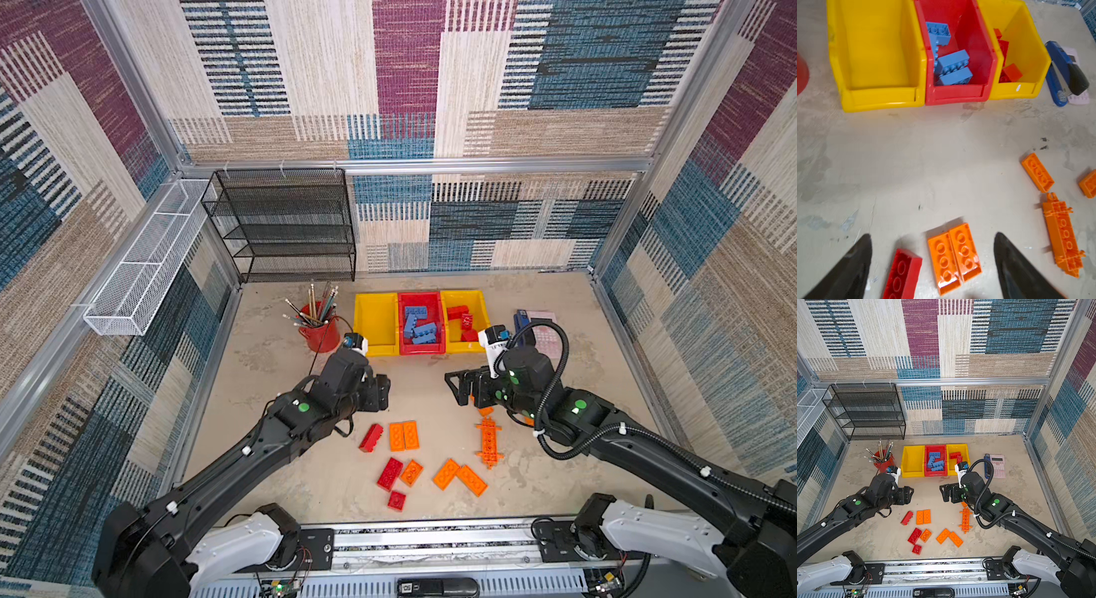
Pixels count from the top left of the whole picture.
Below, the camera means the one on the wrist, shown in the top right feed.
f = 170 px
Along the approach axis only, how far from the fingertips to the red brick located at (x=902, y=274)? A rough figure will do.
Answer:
Roughly 5 cm
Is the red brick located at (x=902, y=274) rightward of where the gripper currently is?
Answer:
No
